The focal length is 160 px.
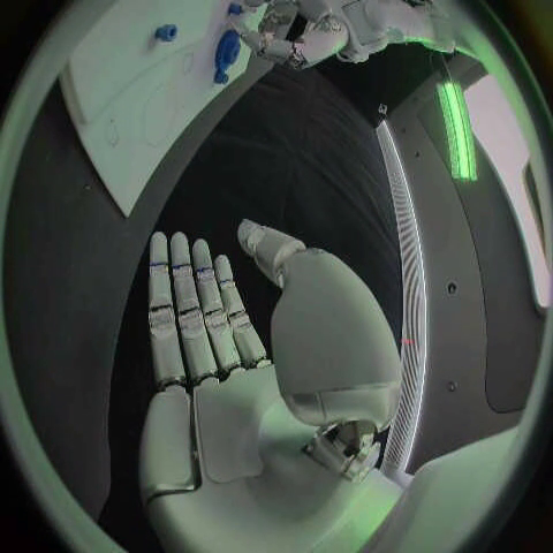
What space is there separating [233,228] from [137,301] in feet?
0.638

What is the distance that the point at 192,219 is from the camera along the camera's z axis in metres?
0.244

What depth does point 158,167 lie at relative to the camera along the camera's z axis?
0.517ft

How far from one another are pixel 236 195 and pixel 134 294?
0.234 meters

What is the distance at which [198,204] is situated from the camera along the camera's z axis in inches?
9.90

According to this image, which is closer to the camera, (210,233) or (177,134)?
(177,134)

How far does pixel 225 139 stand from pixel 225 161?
56 millimetres

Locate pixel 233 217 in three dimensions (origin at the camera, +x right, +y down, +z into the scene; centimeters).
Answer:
(-7.4, -8.9, 27.6)

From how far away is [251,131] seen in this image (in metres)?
0.325

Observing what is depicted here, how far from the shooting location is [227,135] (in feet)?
0.969

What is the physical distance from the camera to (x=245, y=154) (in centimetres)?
30.7

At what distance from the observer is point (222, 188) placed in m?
0.275

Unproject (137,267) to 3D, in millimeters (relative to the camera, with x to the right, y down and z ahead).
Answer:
(-218, -11, 193)

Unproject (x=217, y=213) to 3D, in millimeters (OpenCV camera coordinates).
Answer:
(-102, -92, 264)

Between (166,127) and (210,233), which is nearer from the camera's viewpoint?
(166,127)

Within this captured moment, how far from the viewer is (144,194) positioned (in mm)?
151

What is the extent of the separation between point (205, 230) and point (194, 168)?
112 mm

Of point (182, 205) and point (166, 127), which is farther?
point (182, 205)

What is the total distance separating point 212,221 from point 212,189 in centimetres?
5.6

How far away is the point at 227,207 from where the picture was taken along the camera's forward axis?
0.274 meters

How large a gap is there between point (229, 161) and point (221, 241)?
149mm
